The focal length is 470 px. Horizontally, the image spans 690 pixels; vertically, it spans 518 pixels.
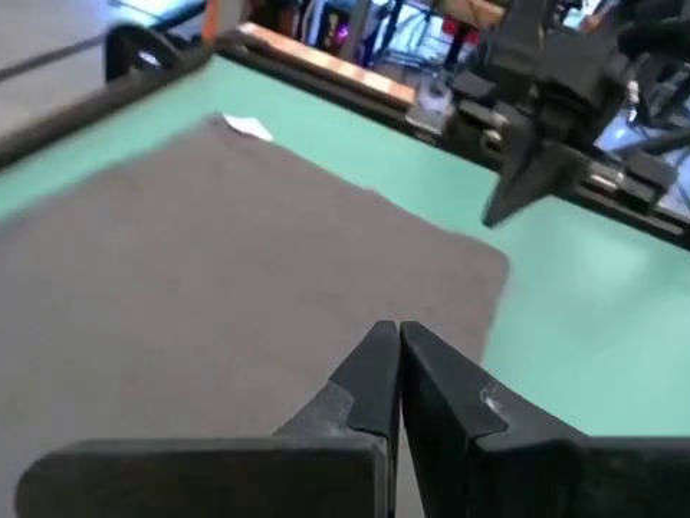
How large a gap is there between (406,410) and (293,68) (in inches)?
27.08

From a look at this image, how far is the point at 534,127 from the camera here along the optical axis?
0.355 metres

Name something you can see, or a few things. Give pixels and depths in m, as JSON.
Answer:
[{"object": "towel", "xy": [178, 274], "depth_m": 0.331}]

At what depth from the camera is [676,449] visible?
34 millimetres

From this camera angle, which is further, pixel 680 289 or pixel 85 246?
pixel 680 289

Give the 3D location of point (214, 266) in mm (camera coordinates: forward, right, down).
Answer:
(348, -97, 6)

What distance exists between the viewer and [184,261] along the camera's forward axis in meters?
0.342

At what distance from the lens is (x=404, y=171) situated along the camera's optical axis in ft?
1.867

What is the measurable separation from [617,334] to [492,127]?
1.050ft

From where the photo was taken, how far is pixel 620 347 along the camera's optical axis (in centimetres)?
44.8

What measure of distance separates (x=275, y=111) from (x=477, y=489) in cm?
57.9

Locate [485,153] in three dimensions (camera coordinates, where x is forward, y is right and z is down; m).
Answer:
(0.644, 0.195, -0.147)

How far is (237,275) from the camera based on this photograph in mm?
347

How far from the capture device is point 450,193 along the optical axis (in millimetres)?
564

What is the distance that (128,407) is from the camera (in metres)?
0.248

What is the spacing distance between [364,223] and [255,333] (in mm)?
180

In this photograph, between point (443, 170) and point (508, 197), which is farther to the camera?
point (443, 170)

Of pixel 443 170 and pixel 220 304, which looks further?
pixel 443 170
